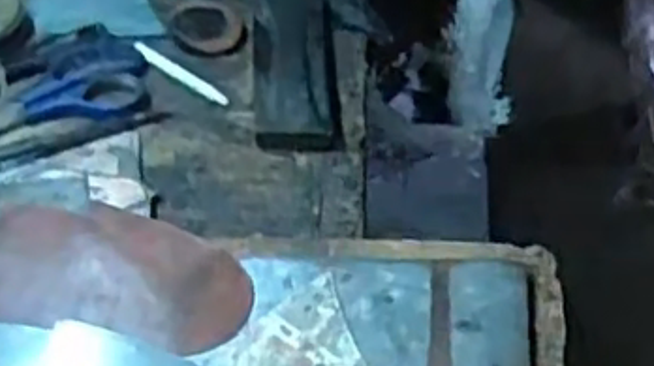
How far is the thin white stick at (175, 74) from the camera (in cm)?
73.2
